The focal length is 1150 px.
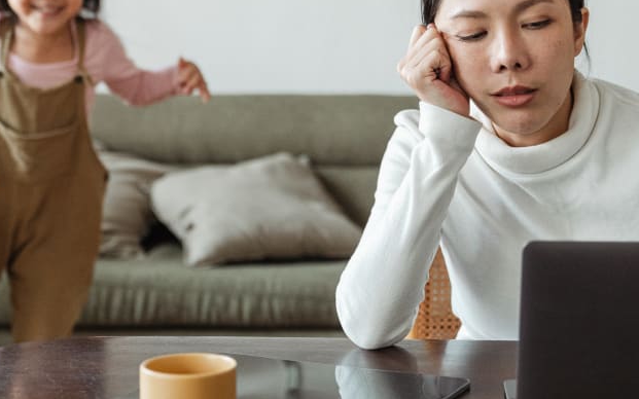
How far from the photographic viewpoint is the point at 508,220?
1.41 m

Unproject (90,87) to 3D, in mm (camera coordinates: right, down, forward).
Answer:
(-530, -259, 2679)

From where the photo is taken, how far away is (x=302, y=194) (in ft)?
11.2

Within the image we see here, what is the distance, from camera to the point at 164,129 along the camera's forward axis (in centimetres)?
365

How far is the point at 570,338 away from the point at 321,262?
7.77 ft

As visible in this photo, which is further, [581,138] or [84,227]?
[84,227]

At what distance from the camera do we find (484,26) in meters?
1.35

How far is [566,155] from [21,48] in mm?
1600

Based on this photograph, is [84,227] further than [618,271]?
Yes

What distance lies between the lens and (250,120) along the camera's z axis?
11.9ft

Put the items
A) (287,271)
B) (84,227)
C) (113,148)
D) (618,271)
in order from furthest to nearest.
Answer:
(113,148), (287,271), (84,227), (618,271)

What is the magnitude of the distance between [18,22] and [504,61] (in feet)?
5.26

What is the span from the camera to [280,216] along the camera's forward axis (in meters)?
3.26

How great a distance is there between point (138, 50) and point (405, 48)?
3.00 feet

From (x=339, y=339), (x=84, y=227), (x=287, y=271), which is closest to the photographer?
(x=339, y=339)

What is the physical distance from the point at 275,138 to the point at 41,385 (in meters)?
2.51

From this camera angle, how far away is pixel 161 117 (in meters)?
3.66

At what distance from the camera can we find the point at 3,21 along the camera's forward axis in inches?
103

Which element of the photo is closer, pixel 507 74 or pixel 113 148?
pixel 507 74

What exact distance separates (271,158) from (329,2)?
665 mm

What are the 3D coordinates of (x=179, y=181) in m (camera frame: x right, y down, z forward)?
(-0.42, -0.05, 3.44)

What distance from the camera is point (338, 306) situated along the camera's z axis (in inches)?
53.5

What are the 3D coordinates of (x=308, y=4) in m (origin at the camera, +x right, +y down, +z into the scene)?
(-0.04, -0.66, 3.89)
